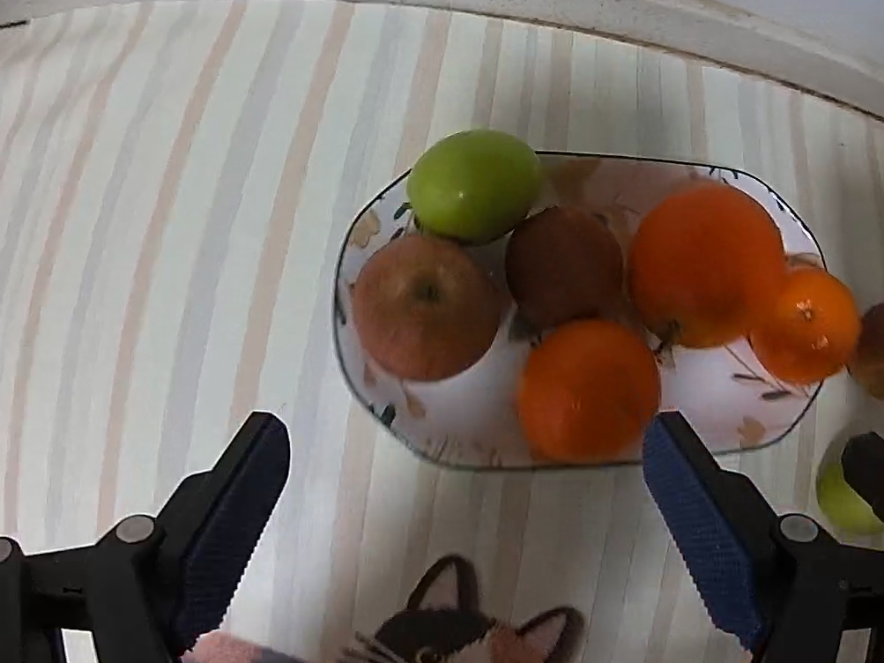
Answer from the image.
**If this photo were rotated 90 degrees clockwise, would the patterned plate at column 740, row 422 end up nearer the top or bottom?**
bottom

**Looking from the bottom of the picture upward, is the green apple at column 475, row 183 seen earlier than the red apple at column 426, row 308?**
no

